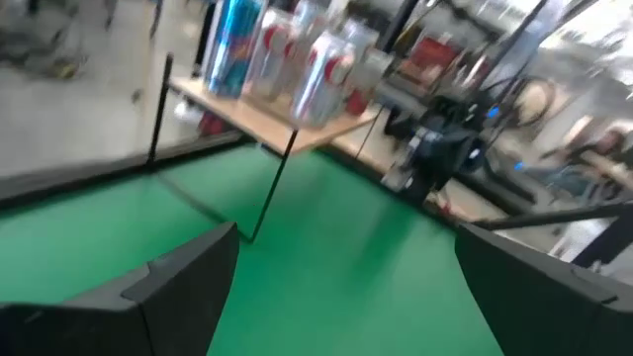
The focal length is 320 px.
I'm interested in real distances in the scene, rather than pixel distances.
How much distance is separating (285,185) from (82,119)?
200.1 cm

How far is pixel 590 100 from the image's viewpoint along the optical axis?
3022 mm

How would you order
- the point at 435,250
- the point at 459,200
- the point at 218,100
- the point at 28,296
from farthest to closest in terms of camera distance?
1. the point at 459,200
2. the point at 435,250
3. the point at 218,100
4. the point at 28,296

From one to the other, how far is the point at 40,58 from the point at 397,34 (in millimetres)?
2672

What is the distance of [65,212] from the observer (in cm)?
35.7

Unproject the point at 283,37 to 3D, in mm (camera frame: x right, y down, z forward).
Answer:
(-51, -206, 457)

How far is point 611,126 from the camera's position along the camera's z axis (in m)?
2.96

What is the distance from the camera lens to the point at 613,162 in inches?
108.67

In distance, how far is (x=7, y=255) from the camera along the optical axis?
0.964ft

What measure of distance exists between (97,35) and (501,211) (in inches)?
145.83

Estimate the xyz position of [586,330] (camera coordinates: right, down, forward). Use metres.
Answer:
(0.052, 0.029, 0.062)

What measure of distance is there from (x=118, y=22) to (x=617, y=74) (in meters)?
5.05

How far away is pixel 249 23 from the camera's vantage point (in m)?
0.40

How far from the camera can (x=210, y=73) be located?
0.42 m

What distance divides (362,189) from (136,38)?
3.63 metres

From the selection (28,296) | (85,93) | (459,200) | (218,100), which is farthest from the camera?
(85,93)

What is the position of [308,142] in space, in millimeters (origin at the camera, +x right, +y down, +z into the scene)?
(-15, -51, 426)

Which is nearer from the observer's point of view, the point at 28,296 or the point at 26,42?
the point at 28,296

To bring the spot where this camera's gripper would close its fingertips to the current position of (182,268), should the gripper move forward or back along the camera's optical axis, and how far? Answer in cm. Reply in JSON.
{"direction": "back", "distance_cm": 3.9}

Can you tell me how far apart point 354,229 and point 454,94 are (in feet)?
0.95

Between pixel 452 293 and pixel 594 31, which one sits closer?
pixel 452 293

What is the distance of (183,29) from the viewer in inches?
145.46

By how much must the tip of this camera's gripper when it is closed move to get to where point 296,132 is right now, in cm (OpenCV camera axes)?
(-3.6, -7.4, 25.1)

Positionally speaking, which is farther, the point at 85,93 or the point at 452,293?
the point at 85,93

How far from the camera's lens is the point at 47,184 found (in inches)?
14.43

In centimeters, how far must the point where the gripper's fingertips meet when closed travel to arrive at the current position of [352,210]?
51.3

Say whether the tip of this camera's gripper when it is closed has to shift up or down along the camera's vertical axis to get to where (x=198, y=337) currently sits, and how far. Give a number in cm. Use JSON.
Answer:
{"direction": "down", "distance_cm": 1.9}
